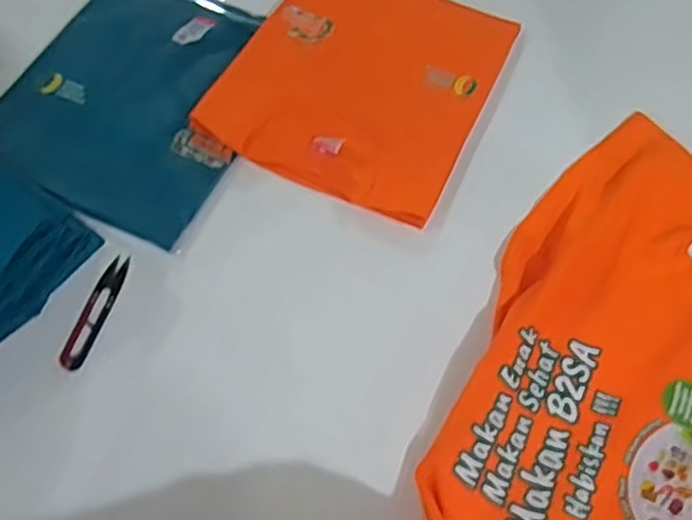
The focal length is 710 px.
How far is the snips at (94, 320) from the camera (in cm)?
68.7
